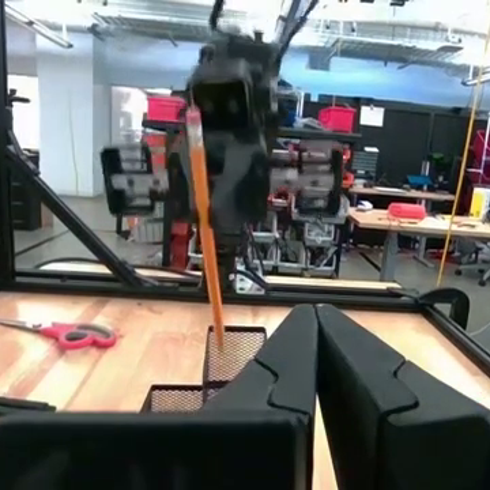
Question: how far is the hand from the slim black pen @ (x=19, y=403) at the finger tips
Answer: 42 cm

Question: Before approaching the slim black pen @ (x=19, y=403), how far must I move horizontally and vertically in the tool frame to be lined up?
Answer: left by 25 cm / down by 23 cm

